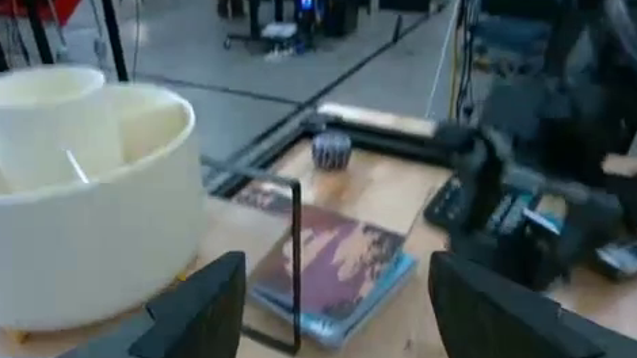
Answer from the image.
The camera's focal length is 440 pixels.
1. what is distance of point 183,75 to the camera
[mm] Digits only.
3538
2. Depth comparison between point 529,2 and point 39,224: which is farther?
point 529,2
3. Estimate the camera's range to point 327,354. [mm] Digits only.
396
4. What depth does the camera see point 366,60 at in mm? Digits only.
4070
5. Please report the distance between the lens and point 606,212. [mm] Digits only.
276
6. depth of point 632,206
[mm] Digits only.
266
